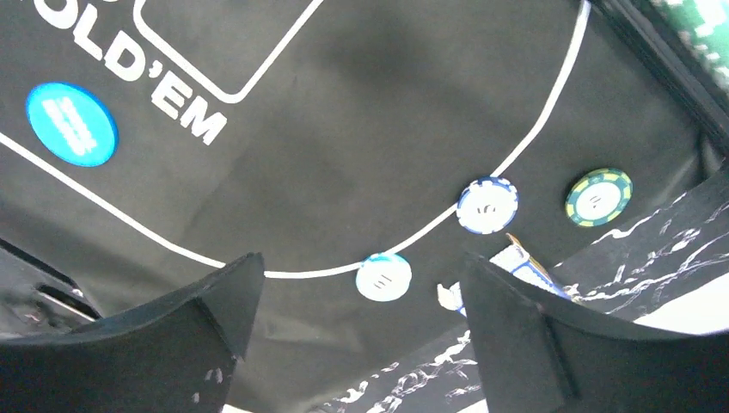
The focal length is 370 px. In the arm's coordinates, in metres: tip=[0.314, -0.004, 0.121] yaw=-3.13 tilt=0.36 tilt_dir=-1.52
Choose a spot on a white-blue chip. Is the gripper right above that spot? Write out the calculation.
White-blue chip: at (489, 197)
Spot straight below the gripper: (362, 156)
Error right in the image ~ 0.084 m
Error up in the image ~ -0.025 m
Image right, in the arm's axes = (cos(yaw), sin(yaw)) = (cos(-3.13), sin(-3.13)) = (-1.000, -0.012)
Image up, in the arm's axes = (-sin(yaw), cos(yaw)) = (0.012, -1.000)
Move = error right * image right + error up * image up = 0.084 * (-1.000, -0.012) + (-0.025) * (0.012, -1.000) = (-0.084, 0.024) m
Goal = tip + move = (0.314, -0.004) + (-0.084, 0.024) = (0.230, 0.020) m
Length of the move = sqrt((-0.084)**2 + 0.024**2) = 0.087 m
Lined up (within 0.02 m)? 0.087 >= 0.02, so no
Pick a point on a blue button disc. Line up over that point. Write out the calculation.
Blue button disc: at (71, 120)
Spot straight below the gripper: (362, 156)
Error right in the image ~ -0.182 m
Error up in the image ~ 0.025 m
Image right, in the arm's axes = (cos(yaw), sin(yaw)) = (cos(-3.13), sin(-3.13)) = (-1.000, -0.012)
Image up, in the arm's axes = (-sin(yaw), cos(yaw)) = (0.012, -1.000)
Move = error right * image right + error up * image up = -0.182 * (-1.000, -0.012) + 0.025 * (0.012, -1.000) = (0.182, -0.023) m
Goal = tip + move = (0.314, -0.004) + (0.182, -0.023) = (0.496, -0.027) m
Length of the move = sqrt(0.182**2 + (-0.023)**2) = 0.183 m
Lined up before moving (within 0.02 m)? 0.183 >= 0.02, so no
